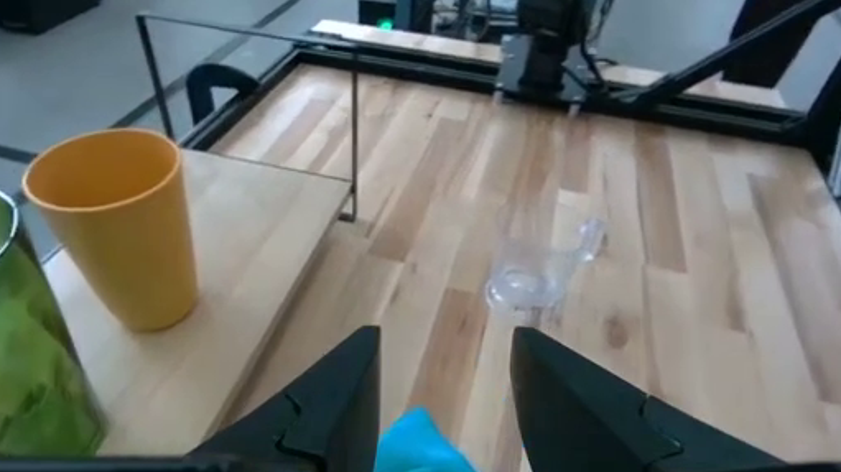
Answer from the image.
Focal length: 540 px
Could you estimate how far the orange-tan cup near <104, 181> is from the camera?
34.8 cm

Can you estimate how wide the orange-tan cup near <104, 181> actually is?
7.7 cm

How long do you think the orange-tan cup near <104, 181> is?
13.4 cm

